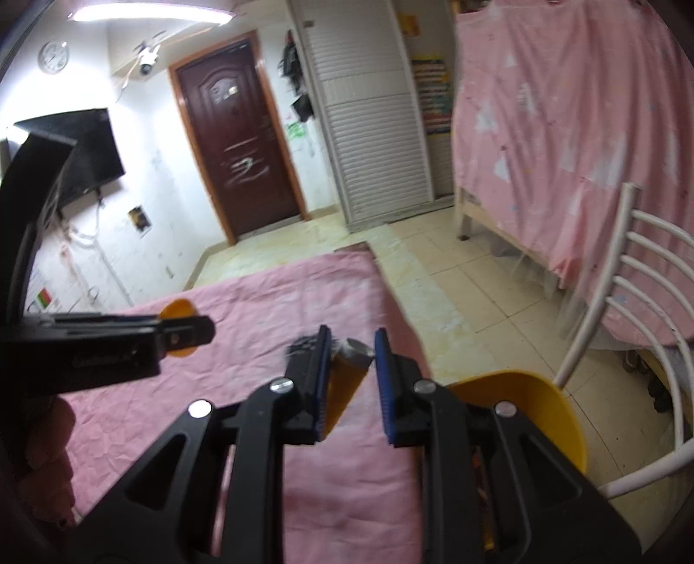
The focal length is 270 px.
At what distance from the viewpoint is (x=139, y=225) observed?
1467mm

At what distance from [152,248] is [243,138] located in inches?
52.76

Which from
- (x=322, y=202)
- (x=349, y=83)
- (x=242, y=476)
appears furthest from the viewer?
(x=322, y=202)

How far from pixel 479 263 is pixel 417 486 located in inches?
60.71

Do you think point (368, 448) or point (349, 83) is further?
point (349, 83)

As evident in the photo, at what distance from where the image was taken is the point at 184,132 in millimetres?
1903

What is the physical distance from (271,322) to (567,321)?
1155mm

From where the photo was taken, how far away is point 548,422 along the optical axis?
23.2cm

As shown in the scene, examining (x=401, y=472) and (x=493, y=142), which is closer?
(x=401, y=472)

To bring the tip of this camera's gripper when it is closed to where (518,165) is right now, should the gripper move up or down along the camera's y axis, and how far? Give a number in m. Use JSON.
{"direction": "up", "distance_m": 0.537}

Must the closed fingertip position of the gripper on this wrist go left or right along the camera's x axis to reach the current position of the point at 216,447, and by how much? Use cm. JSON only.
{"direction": "left", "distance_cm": 4.1}

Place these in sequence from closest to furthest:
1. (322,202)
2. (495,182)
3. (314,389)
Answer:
(314,389)
(495,182)
(322,202)

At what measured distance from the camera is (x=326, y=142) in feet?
5.73

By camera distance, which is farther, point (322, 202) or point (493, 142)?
point (322, 202)

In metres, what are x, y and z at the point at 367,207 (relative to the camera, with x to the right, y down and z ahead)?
(0.126, -0.528, 2.087)

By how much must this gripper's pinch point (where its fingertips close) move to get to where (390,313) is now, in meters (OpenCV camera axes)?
(0.040, 0.005, 0.148)

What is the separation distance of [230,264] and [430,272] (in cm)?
170.9

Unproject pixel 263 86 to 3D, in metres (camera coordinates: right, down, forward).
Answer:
(-0.791, -1.680, 1.877)

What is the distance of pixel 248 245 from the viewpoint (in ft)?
8.16

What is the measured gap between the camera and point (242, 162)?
228.7cm

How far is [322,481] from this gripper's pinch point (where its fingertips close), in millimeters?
99

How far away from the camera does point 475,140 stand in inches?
47.93

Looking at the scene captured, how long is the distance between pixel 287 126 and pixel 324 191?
750 millimetres

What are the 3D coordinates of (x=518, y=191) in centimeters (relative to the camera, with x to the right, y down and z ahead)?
(78.2, -38.4, 103.5)

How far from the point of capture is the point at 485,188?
128.4 centimetres

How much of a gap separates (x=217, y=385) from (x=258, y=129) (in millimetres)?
2579

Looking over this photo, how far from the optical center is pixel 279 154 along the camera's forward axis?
2342mm
